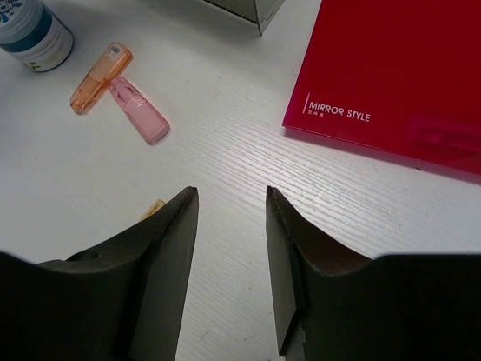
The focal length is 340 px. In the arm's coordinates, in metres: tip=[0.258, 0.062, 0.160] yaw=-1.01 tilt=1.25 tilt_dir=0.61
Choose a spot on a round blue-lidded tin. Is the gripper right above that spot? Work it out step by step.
Round blue-lidded tin: at (7, 12)
Where the gripper would land: (262, 238)
Gap right in the image ≈ -0.233 m
Gap up in the image ≈ 0.202 m
Image right, in the arm's axes = (cos(yaw), sin(yaw)) = (cos(-1.01), sin(-1.01)) = (0.532, -0.847)
Image up, in the arm's axes = (-sin(yaw), cos(yaw)) = (0.847, 0.532)
Move = gap right × image right + gap up × image up = -0.233 × (0.532, -0.847) + 0.202 × (0.847, 0.532) = (0.047, 0.305) m
New position = tip + move = (0.258, 0.062) + (0.047, 0.305) = (0.305, 0.367) m
Length of the move = √(0.047² + 0.305²) = 0.309 m
Lined up (within 0.02 m)? 0.309 ≥ 0.02, so no
